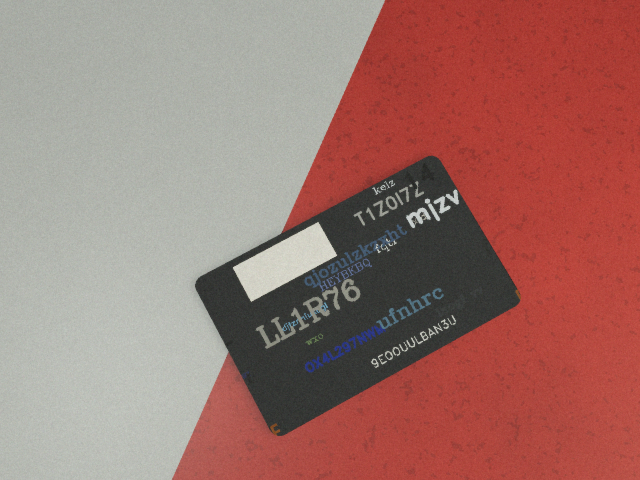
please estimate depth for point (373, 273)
Roughly 291mm.

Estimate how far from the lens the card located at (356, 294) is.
Roughly 290mm.

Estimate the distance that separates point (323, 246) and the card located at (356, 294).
Roughly 18mm.

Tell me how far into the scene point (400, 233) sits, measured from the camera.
Roughly 294mm.

